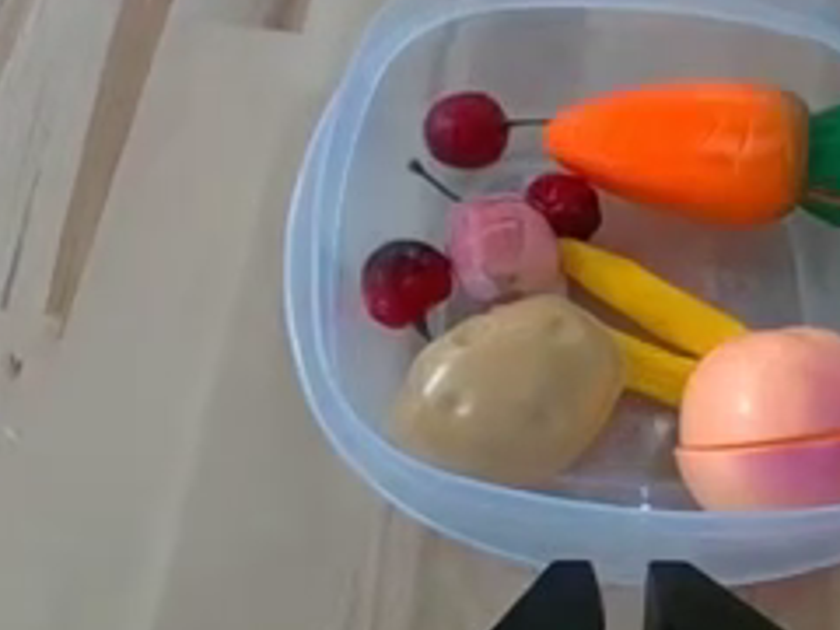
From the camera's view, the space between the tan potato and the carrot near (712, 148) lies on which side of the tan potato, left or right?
right

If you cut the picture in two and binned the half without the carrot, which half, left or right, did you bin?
left

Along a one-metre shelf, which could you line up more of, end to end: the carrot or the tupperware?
the carrot

